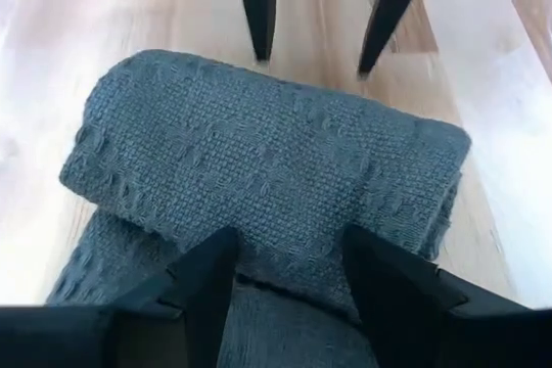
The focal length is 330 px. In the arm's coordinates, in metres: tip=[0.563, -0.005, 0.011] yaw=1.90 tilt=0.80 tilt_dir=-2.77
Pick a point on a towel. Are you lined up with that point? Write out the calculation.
Towel: pixel (271, 174)
Where the gripper would land, going straight down: (294, 245)
Offset right in the picture: about -0.006 m
Offset up in the picture: about 0.021 m
Picture right, in the arm's axes = (cos(yaw), sin(yaw)) = (cos(1.90), sin(1.90)) = (-0.323, 0.946)
Picture up, in the arm's axes = (-sin(yaw), cos(yaw)) = (-0.946, -0.323)
Move = offset right * picture right + offset up * picture up = -0.006 * (-0.323, 0.946) + 0.021 * (-0.946, -0.323) = (-0.018, -0.012) m
Goal = tip + move = (0.563, -0.005) + (-0.018, -0.012) = (0.545, -0.017) m
Length of the move = sqrt((-0.018)^2 + (-0.012)^2) = 0.022 m
Lined up (within 0.02 m)? 0.022 >= 0.02, so no
